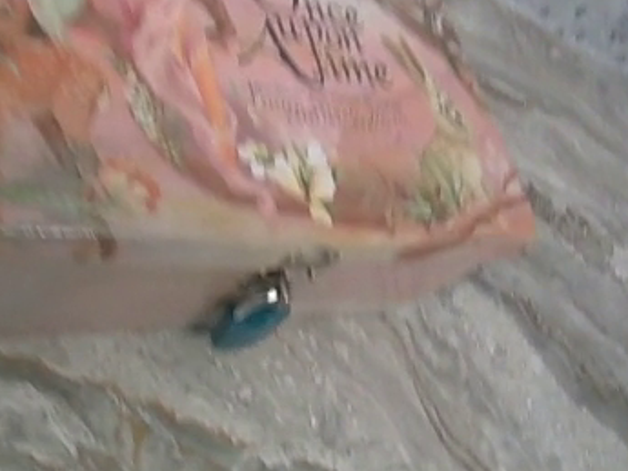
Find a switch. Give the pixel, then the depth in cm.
No switch in view
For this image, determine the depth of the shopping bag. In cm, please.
Not in view
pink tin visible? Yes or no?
Yes
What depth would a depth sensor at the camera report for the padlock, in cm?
24.9
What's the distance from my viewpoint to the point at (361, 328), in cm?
33.8
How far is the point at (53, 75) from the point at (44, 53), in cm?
0.7
